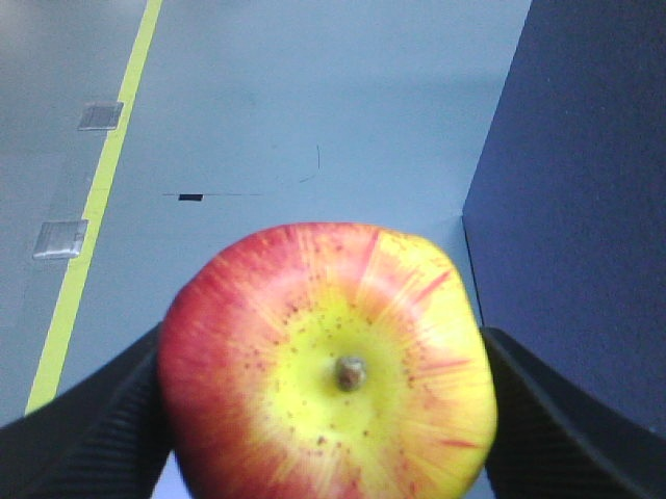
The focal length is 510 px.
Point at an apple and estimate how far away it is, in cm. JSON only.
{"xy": [325, 371], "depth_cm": 10.2}
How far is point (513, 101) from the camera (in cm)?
91.4
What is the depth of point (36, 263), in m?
1.28
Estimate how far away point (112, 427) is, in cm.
8.5
